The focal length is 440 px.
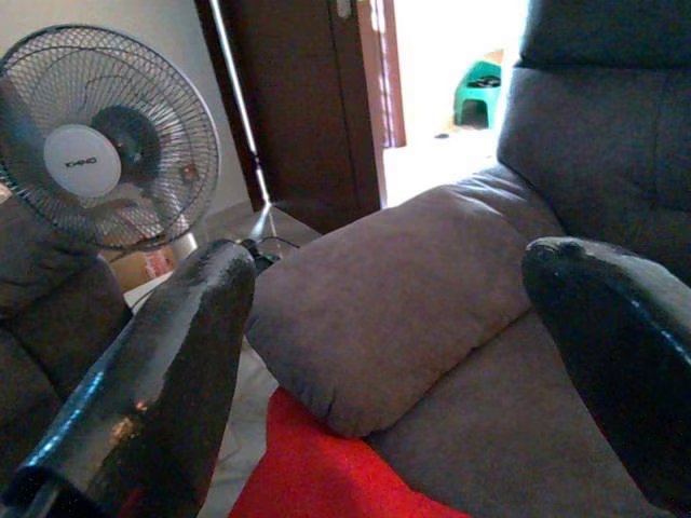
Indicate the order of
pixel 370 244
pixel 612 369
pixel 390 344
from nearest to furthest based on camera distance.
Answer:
1. pixel 612 369
2. pixel 390 344
3. pixel 370 244

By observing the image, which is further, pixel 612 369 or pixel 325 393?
pixel 325 393

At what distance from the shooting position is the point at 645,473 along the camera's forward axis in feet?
0.23

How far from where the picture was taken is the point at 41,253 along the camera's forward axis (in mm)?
880

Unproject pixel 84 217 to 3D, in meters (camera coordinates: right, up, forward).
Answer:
(-0.425, 0.054, 0.719)

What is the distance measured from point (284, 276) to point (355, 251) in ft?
0.34

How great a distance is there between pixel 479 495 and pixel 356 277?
27.5cm

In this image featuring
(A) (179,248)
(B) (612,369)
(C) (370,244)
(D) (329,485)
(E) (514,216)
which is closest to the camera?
(B) (612,369)

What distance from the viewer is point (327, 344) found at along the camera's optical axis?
1.646ft

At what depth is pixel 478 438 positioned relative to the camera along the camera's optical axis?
18.87 inches

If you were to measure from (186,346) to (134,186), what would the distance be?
693 mm

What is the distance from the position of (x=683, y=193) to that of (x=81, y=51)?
87.8 centimetres

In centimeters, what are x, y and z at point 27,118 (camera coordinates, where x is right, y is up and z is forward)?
(-47.5, 19.9, 66.1)

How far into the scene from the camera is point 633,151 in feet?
2.12

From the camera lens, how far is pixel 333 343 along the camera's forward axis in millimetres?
503

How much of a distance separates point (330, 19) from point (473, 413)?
1136mm

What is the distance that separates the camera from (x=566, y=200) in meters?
0.72

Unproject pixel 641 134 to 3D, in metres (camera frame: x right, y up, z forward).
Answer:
(0.440, 0.170, 0.638)

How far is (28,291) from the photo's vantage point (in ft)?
2.85

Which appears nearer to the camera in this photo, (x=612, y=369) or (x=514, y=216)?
(x=612, y=369)

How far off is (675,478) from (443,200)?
2.230ft

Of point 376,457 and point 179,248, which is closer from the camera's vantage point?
point 376,457

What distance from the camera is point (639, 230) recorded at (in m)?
0.65
